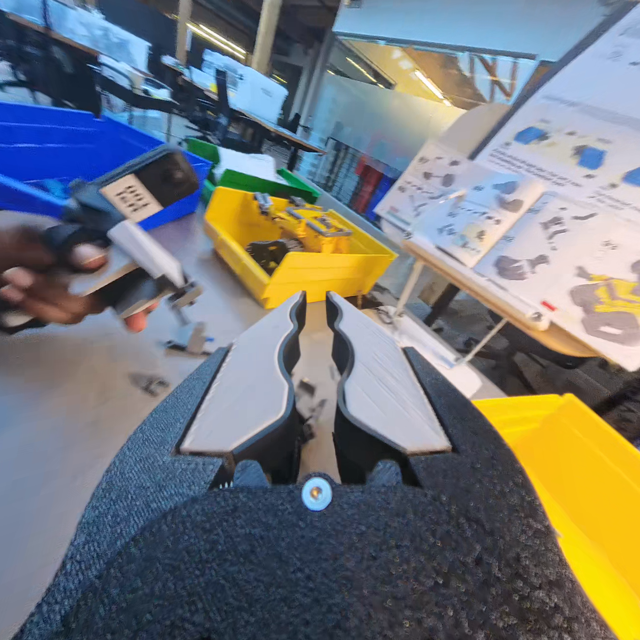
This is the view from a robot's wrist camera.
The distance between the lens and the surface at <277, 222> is 42.9cm.
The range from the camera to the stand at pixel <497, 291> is 32.4cm.
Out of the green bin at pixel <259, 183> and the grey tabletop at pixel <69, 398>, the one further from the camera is the green bin.
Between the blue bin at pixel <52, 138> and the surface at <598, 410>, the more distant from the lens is the surface at <598, 410>.
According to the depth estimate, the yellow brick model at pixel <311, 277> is 40.7cm from the camera.
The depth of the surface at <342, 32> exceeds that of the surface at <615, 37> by 418.9cm.
